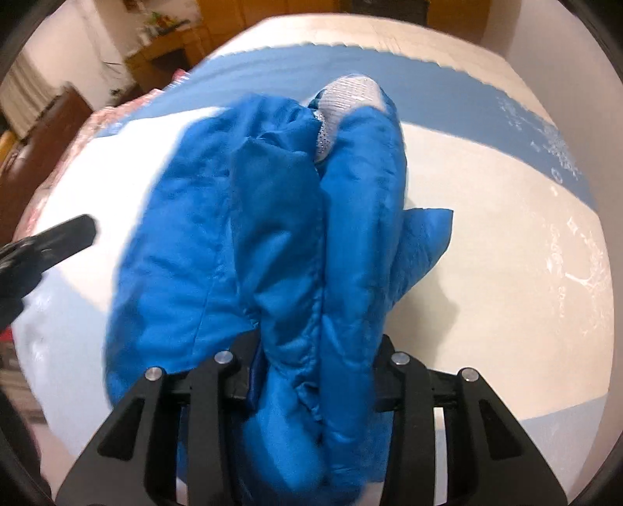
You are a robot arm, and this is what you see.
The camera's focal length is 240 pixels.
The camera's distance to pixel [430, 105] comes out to 11.1 inches.
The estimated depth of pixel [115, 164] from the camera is 11.9 inches.
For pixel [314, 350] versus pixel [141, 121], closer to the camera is pixel [314, 350].
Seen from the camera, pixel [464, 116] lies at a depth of 10.7 inches.
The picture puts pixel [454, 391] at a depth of 2.4 inches.
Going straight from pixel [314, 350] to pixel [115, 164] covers 18.4 inches.
